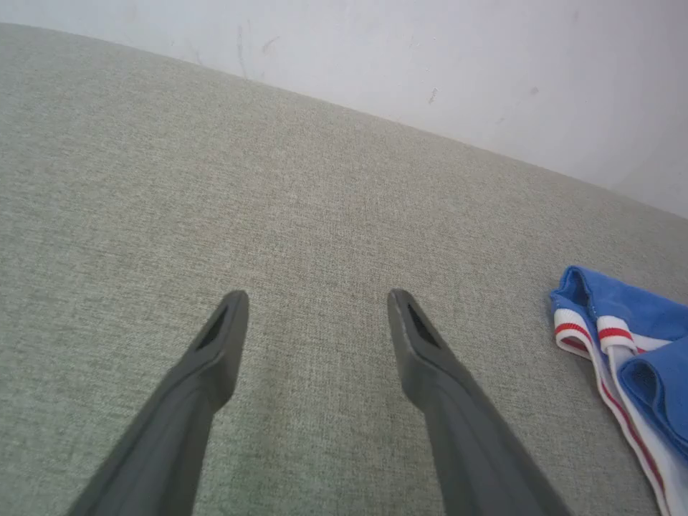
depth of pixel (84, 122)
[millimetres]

It's about 220 millimetres away.

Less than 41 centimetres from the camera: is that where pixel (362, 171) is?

Yep.

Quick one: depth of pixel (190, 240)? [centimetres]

Somewhere near 17.6 centimetres.

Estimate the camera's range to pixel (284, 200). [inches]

Depth: 8.5 inches.

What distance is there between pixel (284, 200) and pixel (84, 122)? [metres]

It's about 0.144 metres.

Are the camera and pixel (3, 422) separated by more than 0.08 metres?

Yep.

